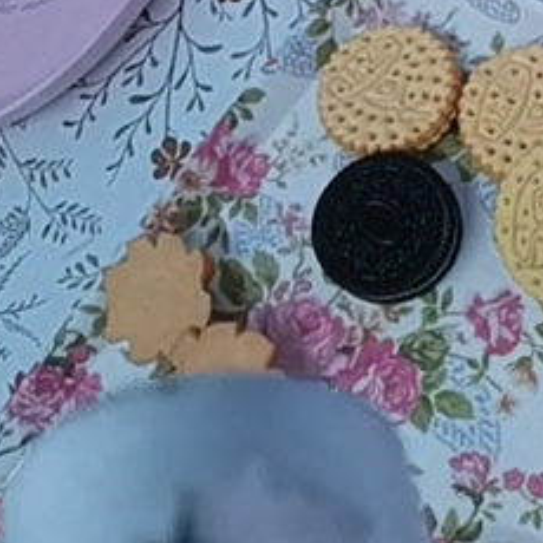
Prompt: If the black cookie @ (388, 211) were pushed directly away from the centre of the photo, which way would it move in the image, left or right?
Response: right

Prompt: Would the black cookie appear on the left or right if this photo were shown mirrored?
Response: left

